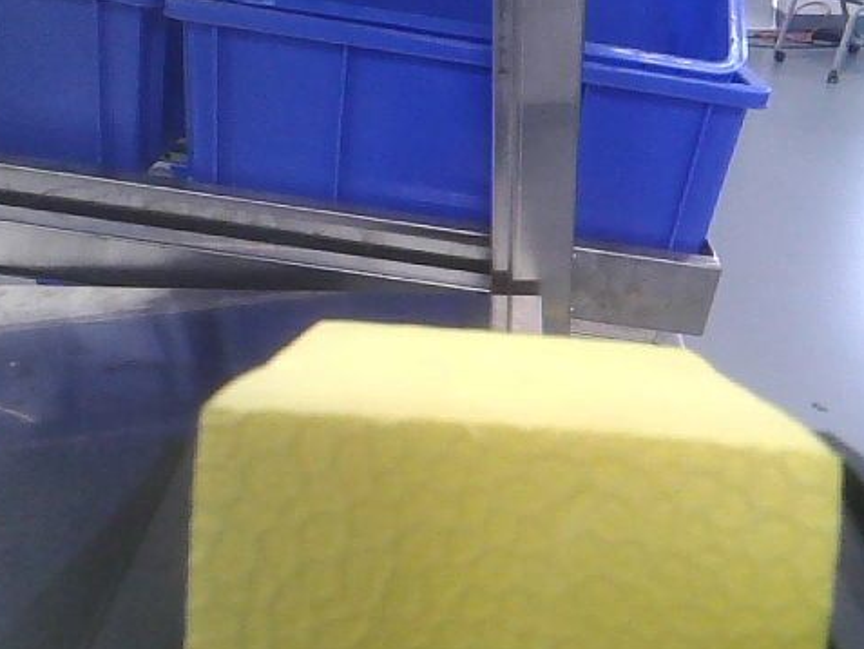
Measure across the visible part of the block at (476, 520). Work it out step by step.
Real size ≈ 5.4 cm
Edge pixels: (192, 520), (837, 520)
Apparent size = 837 − 192 = 645 px
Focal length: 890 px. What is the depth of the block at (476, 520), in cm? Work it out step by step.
Depth = focal length × real size / apparent size = 890 × 5.4 / 645 = 7.5 cm
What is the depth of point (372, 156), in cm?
72.1
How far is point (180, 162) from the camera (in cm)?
76.9
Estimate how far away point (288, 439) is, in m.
0.074
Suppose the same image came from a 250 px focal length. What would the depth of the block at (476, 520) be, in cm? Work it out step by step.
Depth = focal length × real size / apparent size = 250 × 5.4 / 645 = 2.1 cm
